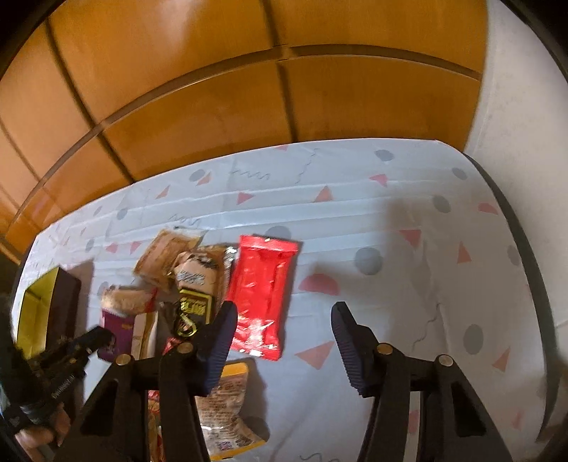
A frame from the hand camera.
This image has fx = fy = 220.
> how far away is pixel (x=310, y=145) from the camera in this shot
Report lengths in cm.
33.0 cm
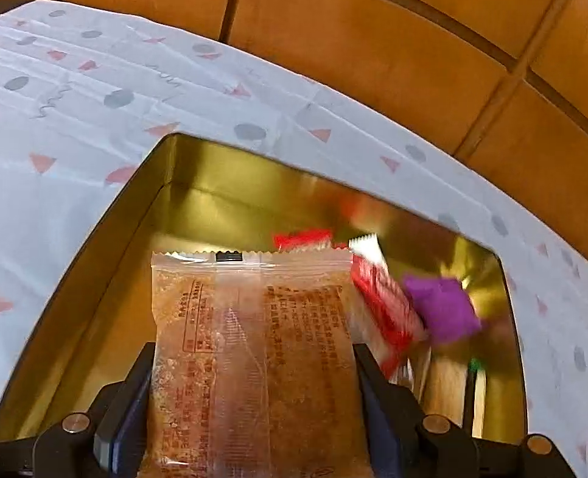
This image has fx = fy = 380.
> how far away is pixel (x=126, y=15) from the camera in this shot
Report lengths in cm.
47.3 cm
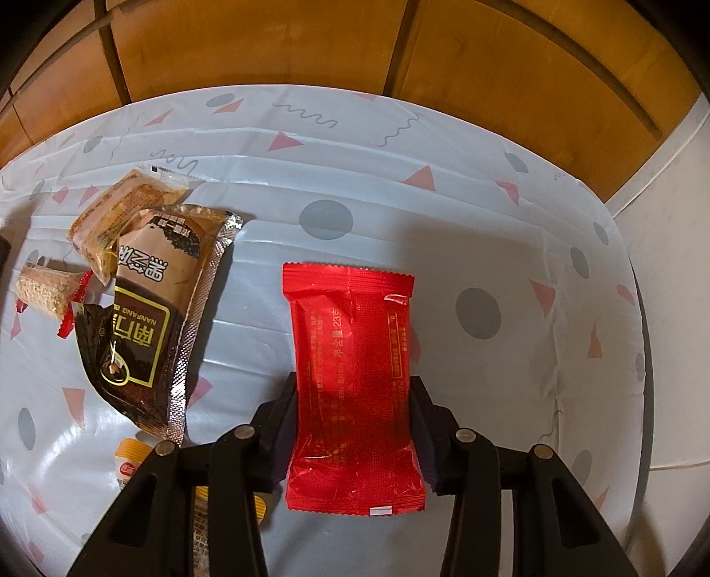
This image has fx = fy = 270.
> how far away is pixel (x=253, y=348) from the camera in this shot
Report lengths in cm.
12.1 cm
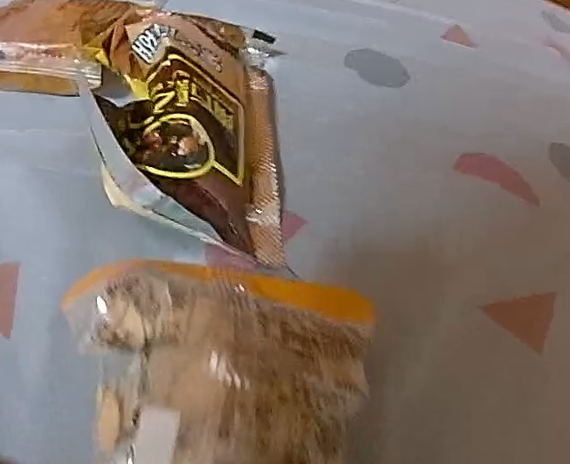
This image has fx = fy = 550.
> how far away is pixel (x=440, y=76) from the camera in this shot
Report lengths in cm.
25.1 cm
